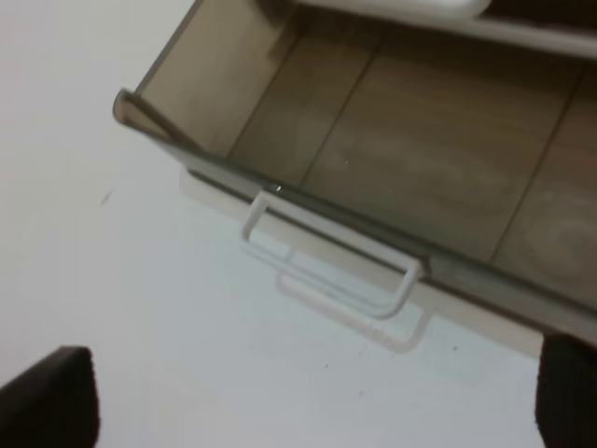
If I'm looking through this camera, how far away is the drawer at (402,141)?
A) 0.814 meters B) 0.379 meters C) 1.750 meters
B
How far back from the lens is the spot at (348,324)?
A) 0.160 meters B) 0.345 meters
B
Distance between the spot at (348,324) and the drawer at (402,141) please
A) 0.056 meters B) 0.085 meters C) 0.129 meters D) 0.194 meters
C
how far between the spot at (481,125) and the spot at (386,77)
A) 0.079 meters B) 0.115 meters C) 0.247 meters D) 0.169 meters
A
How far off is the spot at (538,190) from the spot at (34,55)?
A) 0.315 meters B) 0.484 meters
B
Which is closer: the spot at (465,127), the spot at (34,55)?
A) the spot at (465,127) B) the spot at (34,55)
A
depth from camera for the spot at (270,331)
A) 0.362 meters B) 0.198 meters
A
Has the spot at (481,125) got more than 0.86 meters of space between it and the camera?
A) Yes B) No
B
